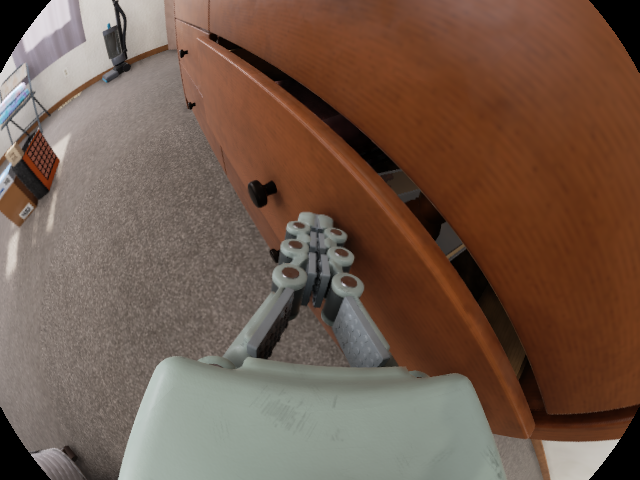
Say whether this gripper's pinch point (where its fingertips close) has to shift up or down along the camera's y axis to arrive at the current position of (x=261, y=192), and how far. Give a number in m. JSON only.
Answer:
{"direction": "up", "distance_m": 0.045}

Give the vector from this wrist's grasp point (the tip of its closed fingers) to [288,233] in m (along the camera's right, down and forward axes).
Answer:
(-0.015, -0.002, -0.019)

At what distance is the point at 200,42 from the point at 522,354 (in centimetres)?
60.7

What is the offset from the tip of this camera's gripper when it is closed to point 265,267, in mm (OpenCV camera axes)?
(-150, 79, 449)

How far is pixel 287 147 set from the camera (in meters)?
0.160

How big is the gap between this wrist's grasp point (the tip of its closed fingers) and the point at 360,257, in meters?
0.036

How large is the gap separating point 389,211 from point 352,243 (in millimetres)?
48

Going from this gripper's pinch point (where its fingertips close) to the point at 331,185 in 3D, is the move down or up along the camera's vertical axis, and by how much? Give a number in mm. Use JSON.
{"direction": "up", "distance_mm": 34}

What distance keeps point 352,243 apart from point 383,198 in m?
0.049

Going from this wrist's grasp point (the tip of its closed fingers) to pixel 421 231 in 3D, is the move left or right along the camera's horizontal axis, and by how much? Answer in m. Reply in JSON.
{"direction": "right", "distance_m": 0.058}

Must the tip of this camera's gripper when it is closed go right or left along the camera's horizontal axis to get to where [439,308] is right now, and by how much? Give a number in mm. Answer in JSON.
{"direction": "right", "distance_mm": 71}

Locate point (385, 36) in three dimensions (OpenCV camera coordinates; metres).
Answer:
(0.033, -0.103, 0.072)

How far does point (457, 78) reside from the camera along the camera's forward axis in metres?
0.061

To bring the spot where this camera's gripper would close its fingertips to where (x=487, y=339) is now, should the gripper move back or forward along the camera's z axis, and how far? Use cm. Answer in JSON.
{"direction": "back", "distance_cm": 6.4}

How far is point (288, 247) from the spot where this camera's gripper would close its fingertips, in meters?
0.043

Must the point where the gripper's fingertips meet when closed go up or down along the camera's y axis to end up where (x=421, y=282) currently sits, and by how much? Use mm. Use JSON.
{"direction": "down", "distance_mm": 25}

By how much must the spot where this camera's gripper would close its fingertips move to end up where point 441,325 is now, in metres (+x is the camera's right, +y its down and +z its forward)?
(0.076, 0.052, -0.041)

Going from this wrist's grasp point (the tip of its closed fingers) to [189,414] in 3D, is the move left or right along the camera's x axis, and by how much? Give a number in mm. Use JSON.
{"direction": "left", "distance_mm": 19}

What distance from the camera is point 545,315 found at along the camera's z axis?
2.55 inches

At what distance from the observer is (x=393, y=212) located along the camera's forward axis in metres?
0.108
